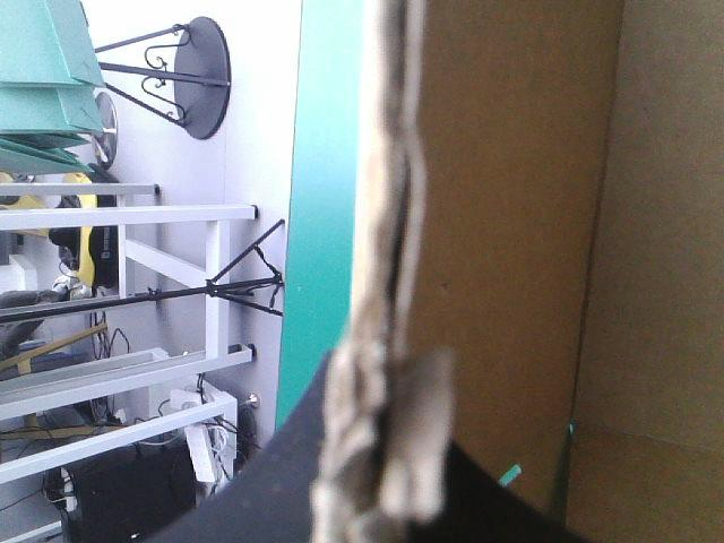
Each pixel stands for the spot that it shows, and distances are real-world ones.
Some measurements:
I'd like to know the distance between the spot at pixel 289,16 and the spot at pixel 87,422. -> Roughly 269.1 cm.
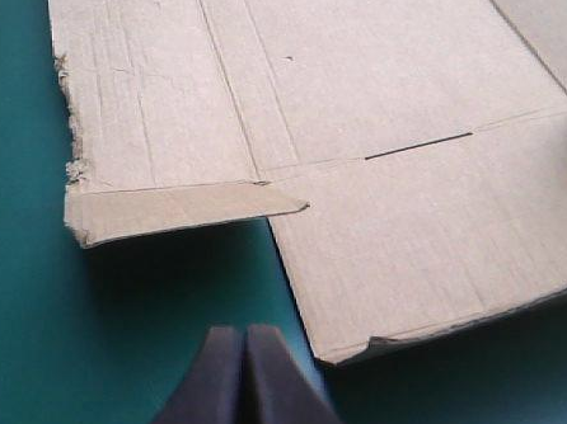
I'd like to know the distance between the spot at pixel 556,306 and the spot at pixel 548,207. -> Roughly 4.7 cm.
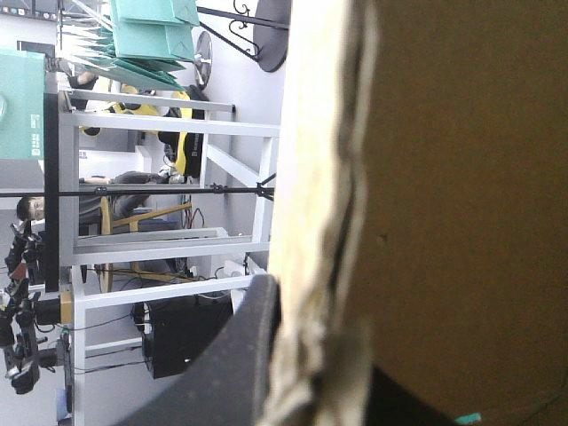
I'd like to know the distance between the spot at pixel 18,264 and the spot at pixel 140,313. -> Roughly 60.1 cm.
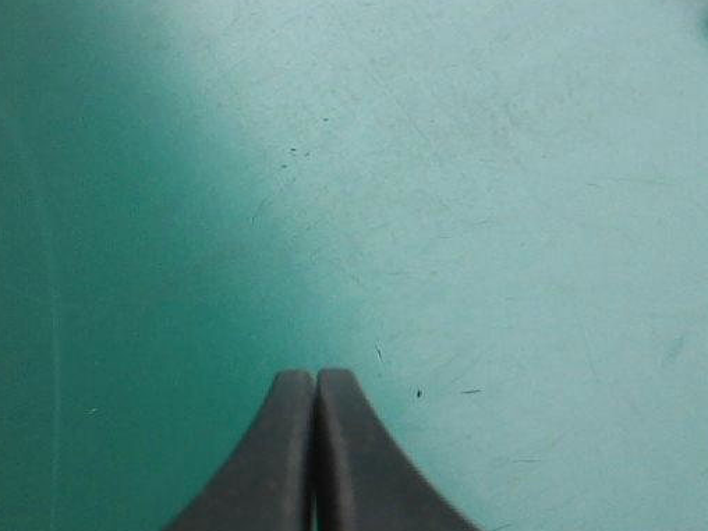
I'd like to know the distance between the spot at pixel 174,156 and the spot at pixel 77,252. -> Roughly 8.5 cm.
